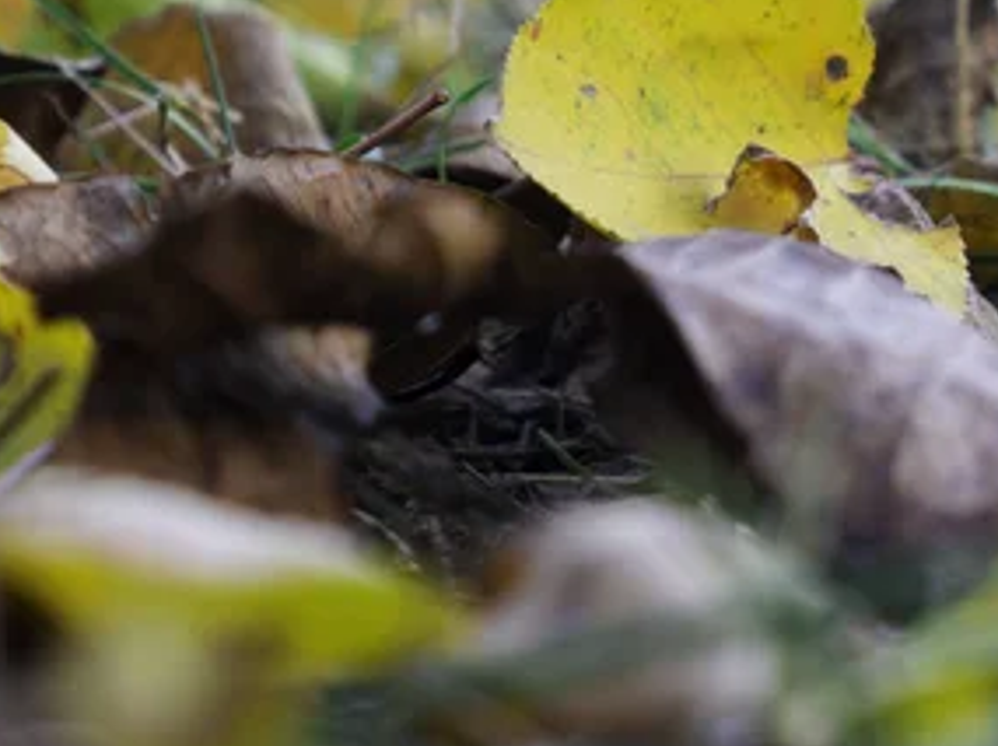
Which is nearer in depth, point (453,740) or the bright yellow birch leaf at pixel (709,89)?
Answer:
point (453,740)
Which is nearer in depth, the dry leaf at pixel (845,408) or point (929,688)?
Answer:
point (929,688)
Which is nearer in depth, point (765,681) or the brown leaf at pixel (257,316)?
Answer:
point (765,681)
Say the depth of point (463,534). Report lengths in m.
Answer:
0.370
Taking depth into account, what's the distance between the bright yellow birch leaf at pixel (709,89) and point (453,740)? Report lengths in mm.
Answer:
130
